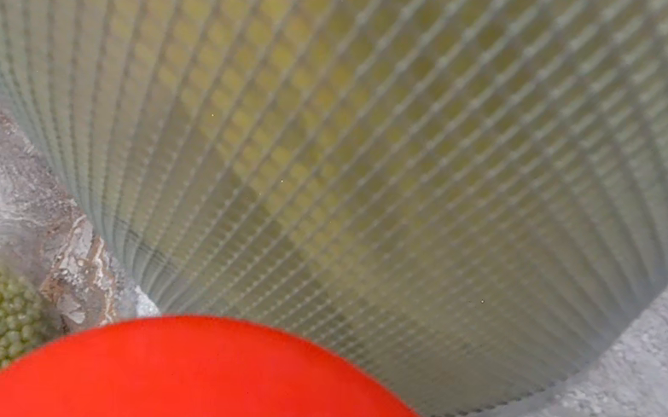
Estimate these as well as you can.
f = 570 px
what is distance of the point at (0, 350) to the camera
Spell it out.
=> One hundred sixty-seven millimetres
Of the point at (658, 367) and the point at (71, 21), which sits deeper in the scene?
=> The point at (658, 367)
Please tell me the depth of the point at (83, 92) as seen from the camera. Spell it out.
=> Eighty millimetres
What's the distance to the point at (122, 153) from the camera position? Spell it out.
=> Eighty-six millimetres
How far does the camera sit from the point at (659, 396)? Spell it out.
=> One hundred eighty-eight millimetres
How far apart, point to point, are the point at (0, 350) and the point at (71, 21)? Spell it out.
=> One hundred thirty-seven millimetres
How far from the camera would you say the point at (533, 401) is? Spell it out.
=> One hundred eighty-seven millimetres
